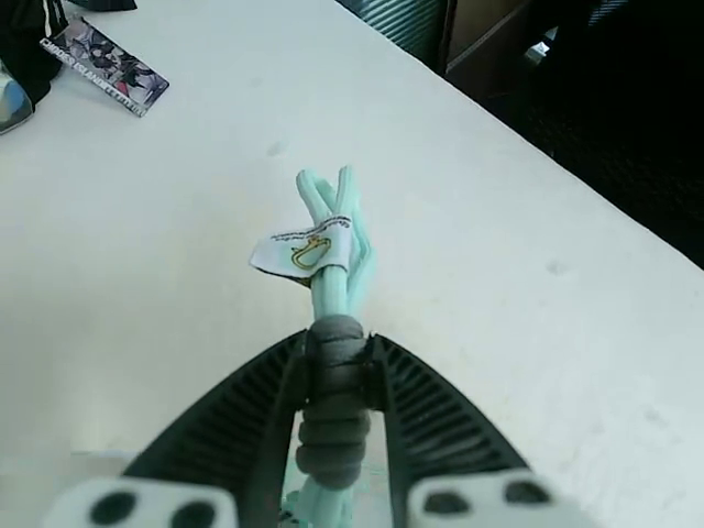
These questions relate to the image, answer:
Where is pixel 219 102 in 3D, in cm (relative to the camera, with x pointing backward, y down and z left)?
(-48.4, -15.7, 14.0)

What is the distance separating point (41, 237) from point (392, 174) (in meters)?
0.300

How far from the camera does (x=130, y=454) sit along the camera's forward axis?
334mm

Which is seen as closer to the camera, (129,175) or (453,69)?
(129,175)

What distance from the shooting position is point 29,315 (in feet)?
1.213

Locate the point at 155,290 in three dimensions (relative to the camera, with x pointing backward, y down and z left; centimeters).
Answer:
(-38.9, 2.1, 16.2)

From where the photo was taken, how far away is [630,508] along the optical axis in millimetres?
350

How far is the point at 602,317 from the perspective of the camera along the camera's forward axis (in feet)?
1.369

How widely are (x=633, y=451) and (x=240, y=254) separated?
0.338m

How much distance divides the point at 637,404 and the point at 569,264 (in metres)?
0.124

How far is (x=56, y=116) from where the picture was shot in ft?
1.497

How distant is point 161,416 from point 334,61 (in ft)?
1.258

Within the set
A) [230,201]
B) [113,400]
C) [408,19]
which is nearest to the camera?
[113,400]

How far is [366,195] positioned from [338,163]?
4.3 centimetres

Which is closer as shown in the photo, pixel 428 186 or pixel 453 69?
pixel 428 186

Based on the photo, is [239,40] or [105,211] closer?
[105,211]

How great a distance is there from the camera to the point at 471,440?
0.304ft

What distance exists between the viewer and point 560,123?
72.3 cm

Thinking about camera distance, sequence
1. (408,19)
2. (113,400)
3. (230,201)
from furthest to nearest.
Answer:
1. (408,19)
2. (230,201)
3. (113,400)

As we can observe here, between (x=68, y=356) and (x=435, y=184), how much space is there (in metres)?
0.331

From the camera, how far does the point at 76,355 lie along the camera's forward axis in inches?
14.16

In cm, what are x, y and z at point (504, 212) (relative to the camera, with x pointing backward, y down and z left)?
(-45.7, -4.7, -13.0)

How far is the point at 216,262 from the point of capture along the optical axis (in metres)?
0.405
